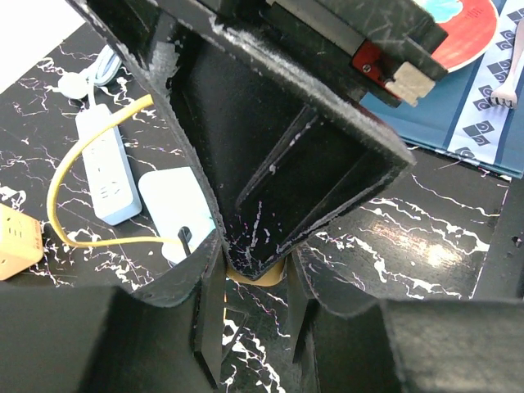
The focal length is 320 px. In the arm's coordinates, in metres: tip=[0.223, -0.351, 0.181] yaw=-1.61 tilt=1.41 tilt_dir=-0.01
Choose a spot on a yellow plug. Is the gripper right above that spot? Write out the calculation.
Yellow plug: pixel (20, 235)
Spot straight below the gripper: (259, 240)
Error right in the picture: about -0.274 m
Error up in the picture: about 0.074 m
Picture right, in the arm's axes = (cos(yaw), sin(yaw)) = (cos(-1.61), sin(-1.61)) = (-0.039, -0.999)
Picture up, in the arm's axes = (-sin(yaw), cos(yaw)) = (0.999, -0.039)
Move = error right * picture right + error up * picture up = -0.274 * (-0.039, -0.999) + 0.074 * (0.999, -0.039) = (0.085, 0.271) m
New position = tip + move = (0.223, -0.351) + (0.085, 0.271) = (0.308, -0.080) m
Distance to move = sqrt(0.085^2 + 0.271^2) = 0.284 m
Lined up (within 0.02 m)? 0.284 >= 0.02, so no
